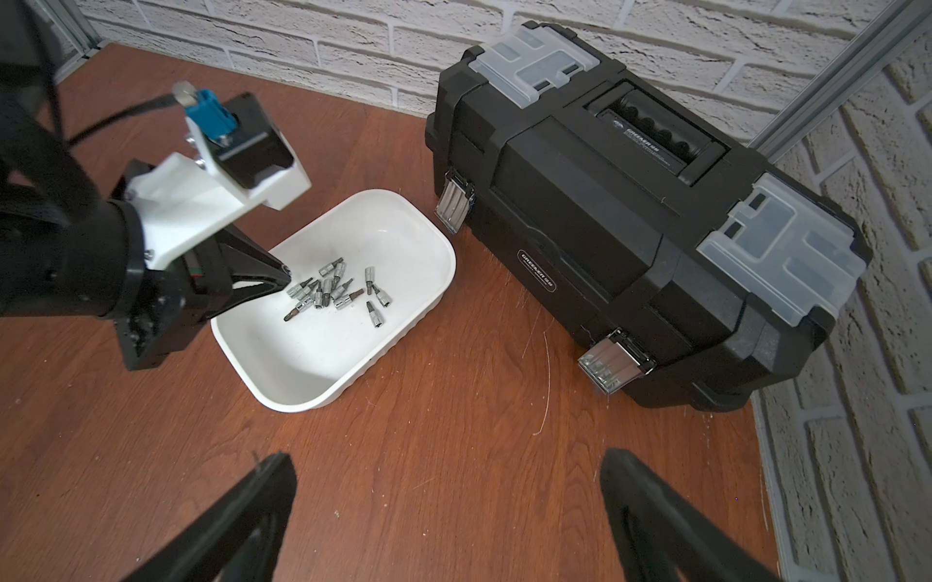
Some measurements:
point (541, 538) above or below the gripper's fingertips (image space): below
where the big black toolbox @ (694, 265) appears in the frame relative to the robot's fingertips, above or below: above
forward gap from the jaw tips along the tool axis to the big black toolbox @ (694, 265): 6.7 inches
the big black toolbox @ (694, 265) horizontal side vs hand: right
